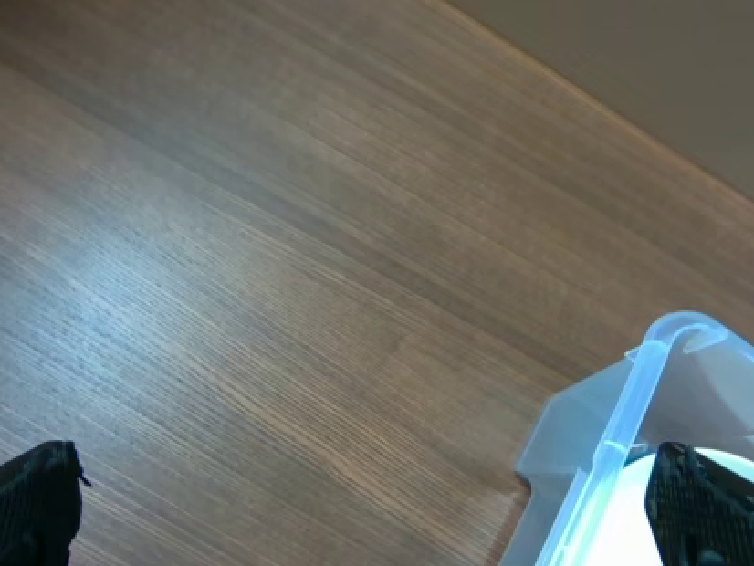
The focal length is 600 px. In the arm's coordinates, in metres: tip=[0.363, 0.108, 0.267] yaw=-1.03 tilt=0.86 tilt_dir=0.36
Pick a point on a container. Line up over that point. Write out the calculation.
Container: pixel (698, 391)
Where the gripper would land: (270, 491)
Offset right in the image ≈ 0.227 m
Offset up in the image ≈ 0.052 m
Image right, in the arm's axes = (cos(yaw), sin(yaw)) = (cos(-1.03), sin(-1.03)) = (0.515, -0.857)
Image up, in the arm's axes = (-sin(yaw), cos(yaw)) = (0.857, 0.515)
Move = offset right * image right + offset up * image up = 0.227 * (0.515, -0.857) + 0.052 * (0.857, 0.515) = (0.161, -0.168) m
Goal = tip + move = (0.363, 0.108) + (0.161, -0.168) = (0.524, -0.060) m
Distance to move = sqrt(0.161^2 + (-0.168)^2) = 0.233 m
Lined up to begin with (within 0.02 m)? 0.233 >= 0.02, so no
